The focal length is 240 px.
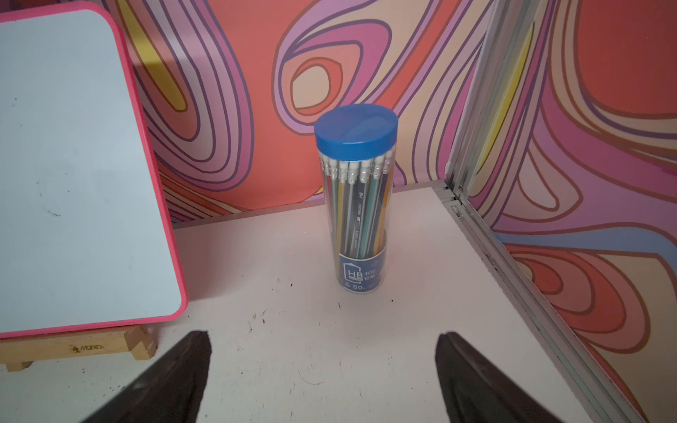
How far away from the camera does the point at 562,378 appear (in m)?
0.235

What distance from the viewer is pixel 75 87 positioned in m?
0.201

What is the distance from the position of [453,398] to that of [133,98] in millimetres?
288

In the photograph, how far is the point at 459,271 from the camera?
1.046 ft

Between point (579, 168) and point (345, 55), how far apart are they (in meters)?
0.310

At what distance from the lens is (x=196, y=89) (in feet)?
1.095

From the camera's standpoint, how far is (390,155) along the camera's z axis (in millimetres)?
198

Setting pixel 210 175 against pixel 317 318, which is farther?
pixel 210 175

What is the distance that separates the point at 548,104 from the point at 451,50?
0.465ft

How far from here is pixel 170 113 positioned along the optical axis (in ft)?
1.145

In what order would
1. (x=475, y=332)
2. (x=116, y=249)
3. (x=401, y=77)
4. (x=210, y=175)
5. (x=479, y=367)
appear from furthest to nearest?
(x=210, y=175) → (x=401, y=77) → (x=475, y=332) → (x=116, y=249) → (x=479, y=367)

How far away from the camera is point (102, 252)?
0.236m

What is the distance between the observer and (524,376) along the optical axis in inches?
9.29

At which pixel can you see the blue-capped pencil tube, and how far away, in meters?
(357, 204), 0.220 meters

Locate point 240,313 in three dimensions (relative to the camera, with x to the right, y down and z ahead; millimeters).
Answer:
(-110, 120, 299)

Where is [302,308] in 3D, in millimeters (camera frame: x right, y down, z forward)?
(-33, 114, 298)

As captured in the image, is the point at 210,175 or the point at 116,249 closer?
the point at 116,249

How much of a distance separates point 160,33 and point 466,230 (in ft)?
1.637
